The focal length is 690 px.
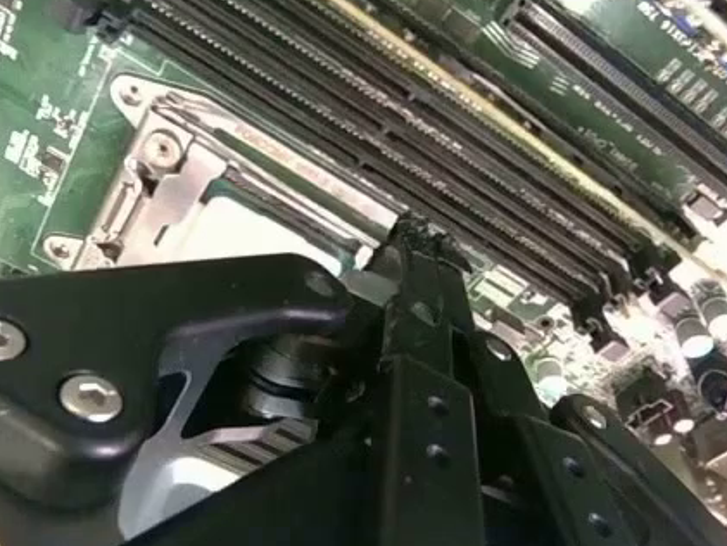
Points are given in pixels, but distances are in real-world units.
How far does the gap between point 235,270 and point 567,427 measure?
0.060 metres

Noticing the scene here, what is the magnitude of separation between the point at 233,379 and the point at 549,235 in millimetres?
99

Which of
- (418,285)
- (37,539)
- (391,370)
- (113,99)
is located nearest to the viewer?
(37,539)

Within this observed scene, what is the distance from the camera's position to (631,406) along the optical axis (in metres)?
0.204

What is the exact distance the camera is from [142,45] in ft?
0.517

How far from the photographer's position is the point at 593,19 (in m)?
0.145

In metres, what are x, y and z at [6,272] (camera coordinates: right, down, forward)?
(-0.105, 0.000, 0.201)

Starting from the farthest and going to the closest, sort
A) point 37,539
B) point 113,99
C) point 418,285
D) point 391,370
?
point 113,99 > point 418,285 > point 391,370 > point 37,539

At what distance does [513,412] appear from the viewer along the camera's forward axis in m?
0.106

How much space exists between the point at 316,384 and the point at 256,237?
0.246 feet

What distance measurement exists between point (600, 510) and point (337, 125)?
0.356 ft

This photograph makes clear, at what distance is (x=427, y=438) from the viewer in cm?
8.3

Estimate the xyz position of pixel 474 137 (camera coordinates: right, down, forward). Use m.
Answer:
(0.026, -0.031, 0.161)

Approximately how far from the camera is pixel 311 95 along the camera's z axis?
6.22 inches

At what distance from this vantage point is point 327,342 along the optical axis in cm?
10.8

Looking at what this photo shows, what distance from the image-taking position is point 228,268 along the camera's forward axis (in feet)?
0.336

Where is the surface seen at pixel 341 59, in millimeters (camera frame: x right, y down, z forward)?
(-5, -47, 152)

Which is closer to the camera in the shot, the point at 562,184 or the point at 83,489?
the point at 83,489

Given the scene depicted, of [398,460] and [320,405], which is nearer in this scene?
[398,460]

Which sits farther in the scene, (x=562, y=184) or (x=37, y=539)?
(x=562, y=184)

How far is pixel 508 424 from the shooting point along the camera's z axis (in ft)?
0.327

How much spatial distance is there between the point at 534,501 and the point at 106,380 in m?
0.054

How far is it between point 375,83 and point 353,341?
68mm
